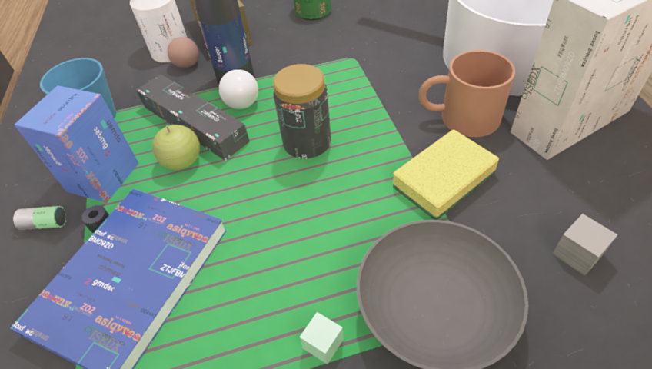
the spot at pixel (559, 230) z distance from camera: 526 mm
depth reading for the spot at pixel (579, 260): 483 mm
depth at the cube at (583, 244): 470 mm
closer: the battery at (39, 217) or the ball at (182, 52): the battery
